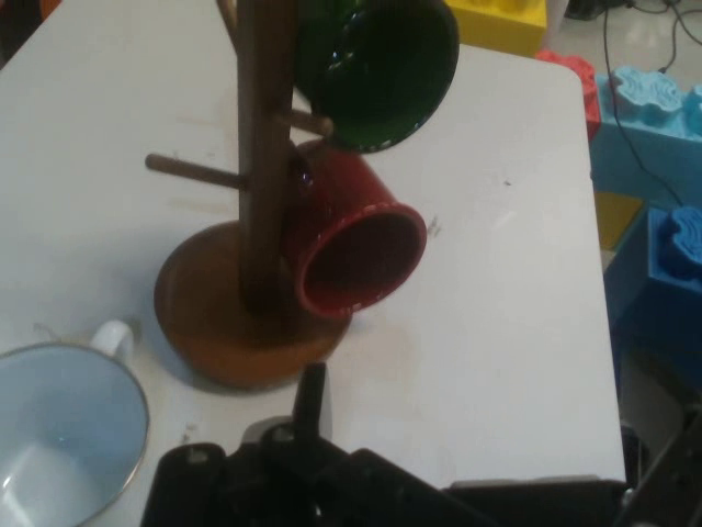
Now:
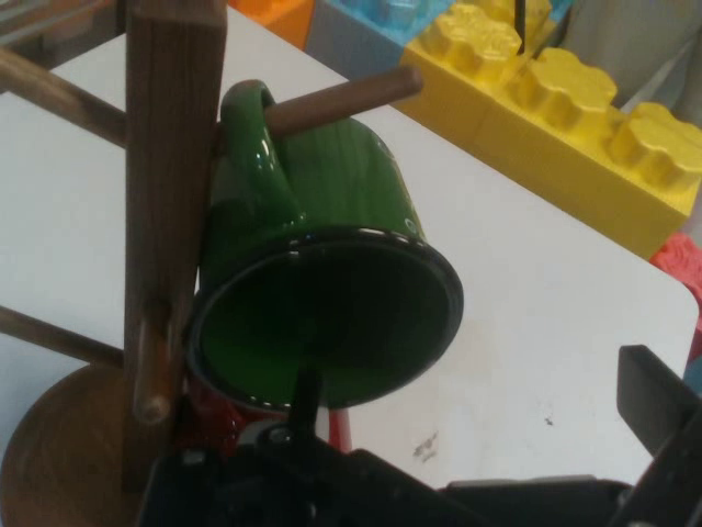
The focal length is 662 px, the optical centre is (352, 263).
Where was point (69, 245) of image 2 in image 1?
[106, 179]
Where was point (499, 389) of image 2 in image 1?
[465, 175]
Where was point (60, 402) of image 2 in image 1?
[173, 272]
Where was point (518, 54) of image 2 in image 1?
out of view
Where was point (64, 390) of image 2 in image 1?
[170, 265]
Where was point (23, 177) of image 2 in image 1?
[39, 143]
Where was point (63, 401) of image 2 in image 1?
[174, 271]
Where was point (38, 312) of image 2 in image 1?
[113, 230]
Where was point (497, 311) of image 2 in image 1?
[440, 126]
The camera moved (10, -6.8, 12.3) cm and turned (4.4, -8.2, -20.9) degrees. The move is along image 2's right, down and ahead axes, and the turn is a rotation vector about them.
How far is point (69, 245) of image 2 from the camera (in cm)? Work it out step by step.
In image 1: (106, 179)
Lens distortion: small
With the camera's turn undone = (106, 179) rotated by (-4.4, 8.2, 20.9) degrees = (243, 170)
Shift in x = 243 − 69 = 174 px
Pixels from centre = 243 − 352 = -109 px
Depth = (focal length × move right − pixels from centre × move ahead) / shift = (662 × 10 − (-109) × 12.3) / 174 = (6620 − (-1340.7)) / 174 = 7960.7 / 174 = 45.8 cm
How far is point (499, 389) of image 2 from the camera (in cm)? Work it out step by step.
In image 1: (465, 175)
Lens distortion: small
With the camera's turn undone = (465, 175) rotated by (-4.4, 8.2, 20.9) degrees = (579, 288)
Shift in y = 288 − 389 = -101 px
Pixels from centre = 288 − 263 = 25 px
Depth = (focal length × move down − pixels from centre × move ahead) / shift = (662 × (-6.8) − 25 × 12.3) / (-101) = (-4501.6 − 307.5) / (-101) = -4809.1 / (-101) = 47.6 cm
